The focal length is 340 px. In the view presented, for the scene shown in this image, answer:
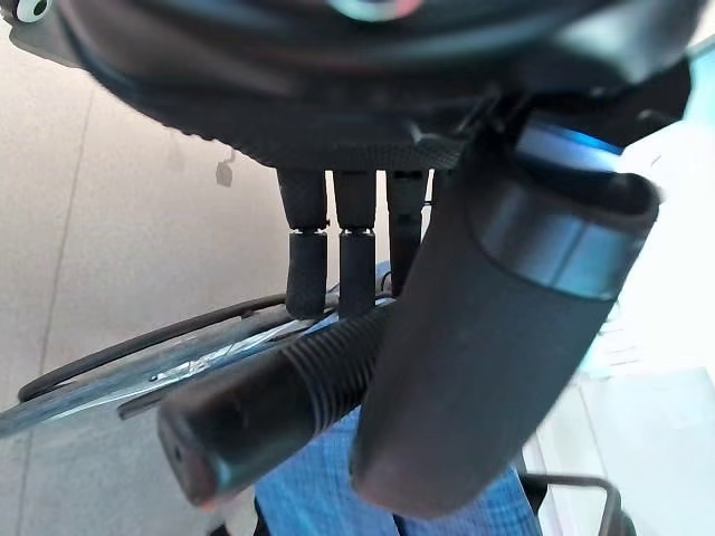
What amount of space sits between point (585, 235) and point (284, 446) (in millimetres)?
78

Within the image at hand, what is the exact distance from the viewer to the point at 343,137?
62 mm

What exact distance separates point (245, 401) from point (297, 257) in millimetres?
85

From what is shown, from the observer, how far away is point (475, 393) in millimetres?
70

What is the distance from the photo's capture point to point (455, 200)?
0.062 meters

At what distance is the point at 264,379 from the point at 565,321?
69 mm

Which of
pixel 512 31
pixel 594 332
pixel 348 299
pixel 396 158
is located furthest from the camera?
pixel 348 299

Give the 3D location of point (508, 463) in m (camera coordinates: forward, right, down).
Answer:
(0.079, 0.032, 0.043)

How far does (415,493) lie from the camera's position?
0.081 m

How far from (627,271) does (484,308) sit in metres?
0.024

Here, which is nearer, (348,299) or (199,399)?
(199,399)

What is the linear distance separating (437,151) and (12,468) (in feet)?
2.712

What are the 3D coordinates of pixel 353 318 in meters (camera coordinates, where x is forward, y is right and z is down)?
(0.110, -0.006, 0.012)

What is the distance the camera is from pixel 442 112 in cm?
5.5

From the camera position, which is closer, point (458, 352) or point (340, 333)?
point (458, 352)

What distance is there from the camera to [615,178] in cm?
5.6

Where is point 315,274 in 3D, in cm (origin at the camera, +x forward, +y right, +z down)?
(15.7, -2.7, -0.3)

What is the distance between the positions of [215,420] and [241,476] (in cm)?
1.4

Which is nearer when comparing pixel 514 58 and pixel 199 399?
pixel 514 58

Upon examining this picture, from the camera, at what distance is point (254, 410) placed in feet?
0.260

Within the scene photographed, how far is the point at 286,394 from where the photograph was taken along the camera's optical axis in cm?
8.5

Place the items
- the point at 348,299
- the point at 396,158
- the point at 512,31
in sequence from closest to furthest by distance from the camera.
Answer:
the point at 512,31, the point at 396,158, the point at 348,299

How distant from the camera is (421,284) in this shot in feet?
0.229
